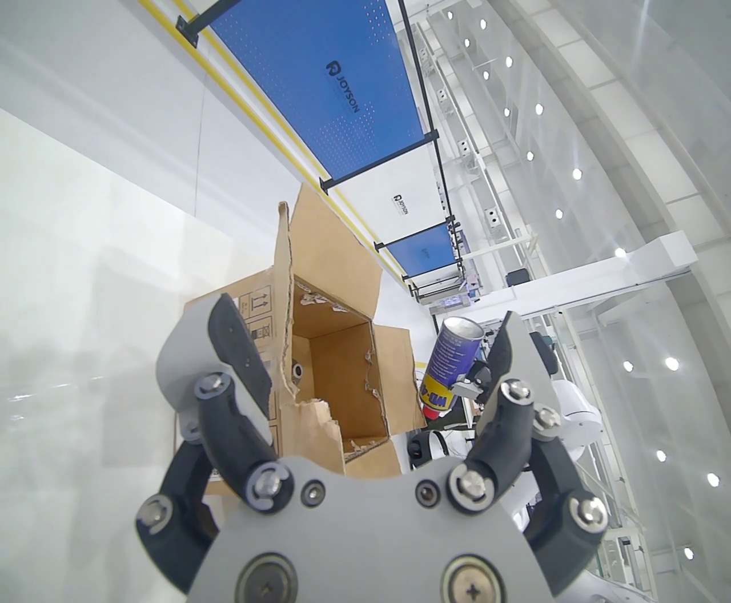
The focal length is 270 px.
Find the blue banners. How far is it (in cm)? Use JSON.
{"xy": [320, 75], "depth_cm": 171.3}
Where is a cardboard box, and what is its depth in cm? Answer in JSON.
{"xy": [250, 302], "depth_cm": 32.2}
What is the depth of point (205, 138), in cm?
136.9
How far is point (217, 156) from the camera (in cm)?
142.2
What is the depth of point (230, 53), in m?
1.686
